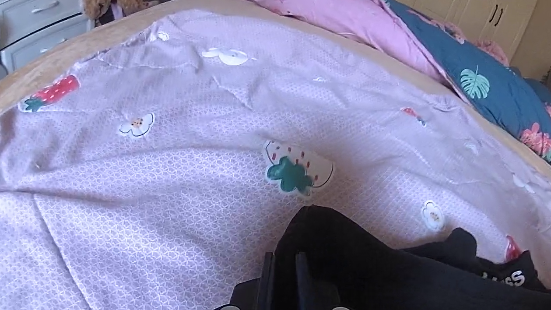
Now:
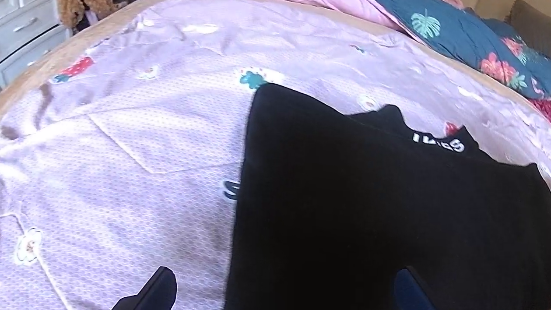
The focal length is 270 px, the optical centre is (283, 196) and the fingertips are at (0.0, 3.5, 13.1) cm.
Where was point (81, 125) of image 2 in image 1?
[24, 213]
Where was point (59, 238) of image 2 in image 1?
out of view
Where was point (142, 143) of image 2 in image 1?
[103, 281]
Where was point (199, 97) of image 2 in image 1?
[201, 198]
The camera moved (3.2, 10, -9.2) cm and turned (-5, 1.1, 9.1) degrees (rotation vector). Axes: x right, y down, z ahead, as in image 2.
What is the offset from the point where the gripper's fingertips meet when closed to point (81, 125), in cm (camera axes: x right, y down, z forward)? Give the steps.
Same point in image 1: (24, 213)
Lens distortion: too large to triangulate
Depth by eye ≈ 21.1 cm
Right of the camera ≈ -20.7 cm
Down from the camera ≈ -7.3 cm
Offset = (right, down, depth) - fingertips = (-20.7, -7.3, 21.1) - (0.0, 3.5, 13.1) = (-20.7, -10.8, 8.0) cm
Between the fingers? no
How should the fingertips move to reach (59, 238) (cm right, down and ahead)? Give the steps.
Same point in image 1: out of view, so can't triangulate
Depth by eye ≈ 14.8 cm
Right of the camera ≈ -16.8 cm
Down from the camera ≈ 3.1 cm
Offset = (right, down, depth) - fingertips = (-16.8, 3.1, 14.8) - (0.0, 3.5, 13.1) = (-16.8, -0.4, 1.7) cm
Between the fingers? no
